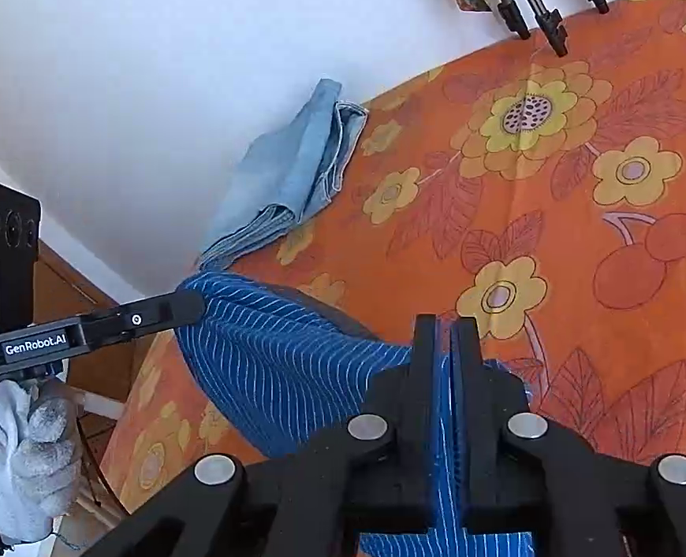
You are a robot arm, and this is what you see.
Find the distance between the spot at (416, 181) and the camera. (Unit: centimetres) 47.9 centimetres or so.
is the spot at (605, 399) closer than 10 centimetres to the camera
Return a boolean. false
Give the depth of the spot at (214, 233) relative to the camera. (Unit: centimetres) Its depth is about 69.8 centimetres.
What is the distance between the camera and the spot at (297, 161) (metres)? About 0.581 metres from the camera.
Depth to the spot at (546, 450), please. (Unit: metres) 0.073 metres.
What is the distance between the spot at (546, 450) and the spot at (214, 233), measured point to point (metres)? The distance is about 0.669 metres.
